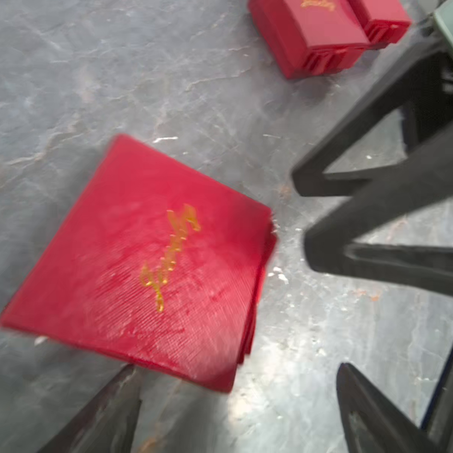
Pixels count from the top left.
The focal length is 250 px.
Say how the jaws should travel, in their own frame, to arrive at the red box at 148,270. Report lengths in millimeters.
left by 36 mm, up by 28 mm and forward by 22 mm
